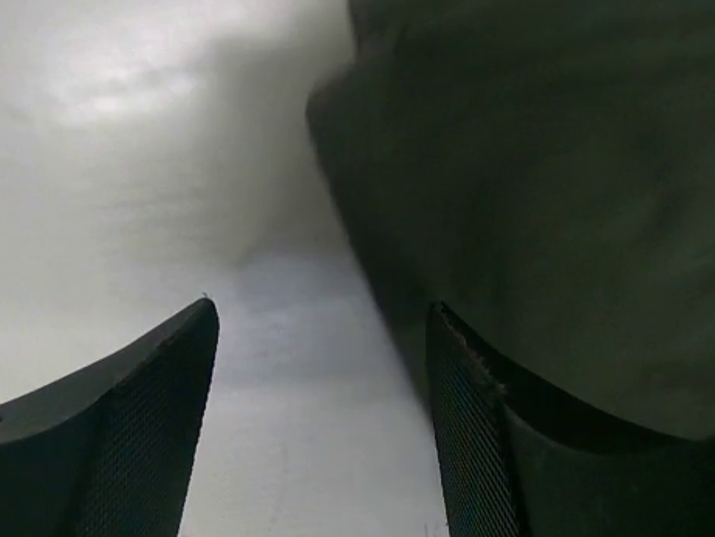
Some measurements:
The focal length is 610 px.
[request] Is the gap between the camera and pixel (93, 370) smaller than 0.2m? Return a boolean.
[reply] True
[request] In this picture, how far from the camera is pixel (564, 61)? No need to be exact.
[reply] 0.14m
[request] If you measured straight from pixel (519, 16) to pixel (684, 172) with a ruler, what would you get? No need to be exact.
[reply] 0.06m
[request] depth of pixel (446, 430)
No need to be exact.
[reply] 0.12m
[request] Does pixel (451, 491) appear closer to the camera than pixel (700, 44) in this picture? Return a boolean.
[reply] True
